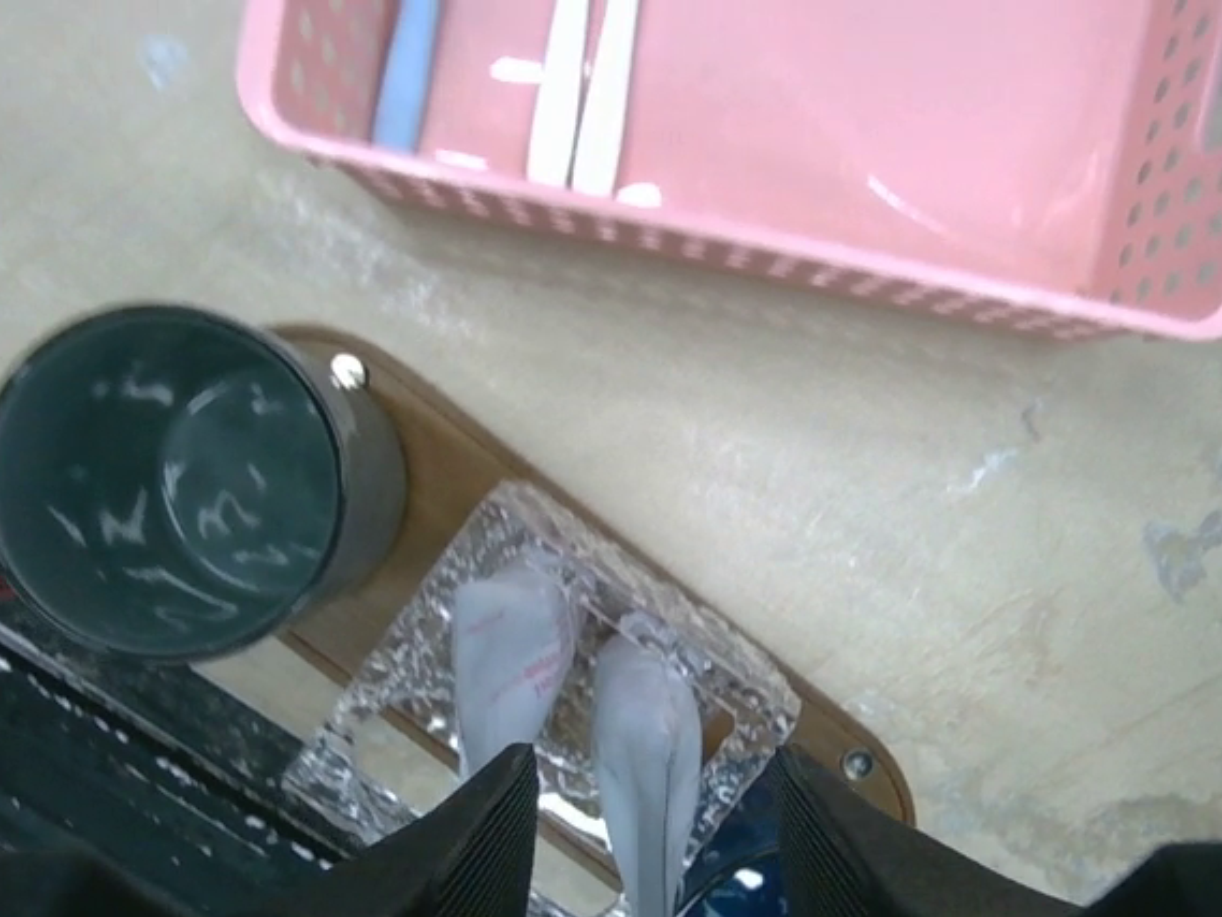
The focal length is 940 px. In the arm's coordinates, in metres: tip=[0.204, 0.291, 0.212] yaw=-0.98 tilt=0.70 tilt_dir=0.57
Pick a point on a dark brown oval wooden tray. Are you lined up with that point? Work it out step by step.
Dark brown oval wooden tray: pixel (462, 460)
Spot straight below the gripper: (650, 658)
Gap right in the picture ≈ -0.063 m
Gap up in the picture ≈ 0.053 m
Picture right, in the arm's axes = (cos(yaw), sin(yaw)) = (cos(-0.98), sin(-0.98)) = (0.557, -0.830)
Picture up, in the arm's axes = (-sin(yaw), cos(yaw)) = (0.830, 0.557)
Move = gap right * picture right + gap up * picture up = -0.063 * (0.557, -0.830) + 0.053 * (0.830, 0.557) = (0.009, 0.082) m
Goal = tip + move = (0.204, 0.291) + (0.009, 0.082) = (0.213, 0.373) m
Length of the move = sqrt(0.009^2 + 0.082^2) = 0.082 m
Lined up (within 0.02 m)? 0.082 >= 0.02, so no
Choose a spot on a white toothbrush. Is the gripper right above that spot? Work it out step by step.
White toothbrush: pixel (563, 63)
Spot straight below the gripper: (650, 658)
Gap right in the picture ≈ -0.029 m
Gap up in the picture ≈ 0.193 m
Picture right, in the arm's axes = (cos(yaw), sin(yaw)) = (cos(-0.98), sin(-0.98)) = (0.557, -0.830)
Picture up, in the arm's axes = (-sin(yaw), cos(yaw)) = (0.830, 0.557)
Move = gap right * picture right + gap up * picture up = -0.029 * (0.557, -0.830) + 0.193 * (0.830, 0.557) = (0.144, 0.132) m
Goal = tip + move = (0.204, 0.291) + (0.144, 0.132) = (0.348, 0.423) m
Length of the move = sqrt(0.144^2 + 0.132^2) = 0.195 m
Lined up (within 0.02 m)? 0.195 >= 0.02, so no
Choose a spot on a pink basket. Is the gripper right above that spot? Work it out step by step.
Pink basket: pixel (941, 159)
Spot straight below the gripper: (650, 658)
Gap right in the picture ≈ 0.109 m
Gap up in the picture ≈ 0.164 m
Picture right, in the arm's axes = (cos(yaw), sin(yaw)) = (cos(-0.98), sin(-0.98)) = (0.557, -0.830)
Picture up, in the arm's axes = (-sin(yaw), cos(yaw)) = (0.830, 0.557)
Move = gap right * picture right + gap up * picture up = 0.109 * (0.557, -0.830) + 0.164 * (0.830, 0.557) = (0.197, 0.001) m
Goal = tip + move = (0.204, 0.291) + (0.197, 0.001) = (0.401, 0.292) m
Length of the move = sqrt(0.197^2 + 0.001^2) = 0.197 m
Lined up (within 0.02 m)? 0.197 >= 0.02, so no
